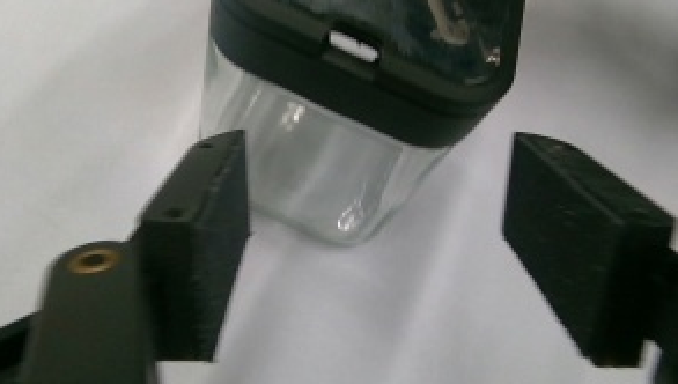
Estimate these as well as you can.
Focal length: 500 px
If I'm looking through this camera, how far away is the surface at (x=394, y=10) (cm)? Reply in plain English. Along the camera's viewing axis, the surface at (x=394, y=10) is 11.6 cm out.
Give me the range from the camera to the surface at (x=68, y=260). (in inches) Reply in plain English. From the viewpoint of this photo, the surface at (x=68, y=260) is 2.7 in away.
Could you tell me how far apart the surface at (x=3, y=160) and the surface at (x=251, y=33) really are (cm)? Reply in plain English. Measured point to point, the surface at (x=3, y=160) and the surface at (x=251, y=33) are 10.6 cm apart.
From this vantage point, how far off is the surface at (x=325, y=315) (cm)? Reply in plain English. In this image, the depth of the surface at (x=325, y=315) is roughly 16.4 cm.
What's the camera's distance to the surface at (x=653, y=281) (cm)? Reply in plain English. The surface at (x=653, y=281) sits 7.6 cm from the camera.
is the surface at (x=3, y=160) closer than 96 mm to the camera no
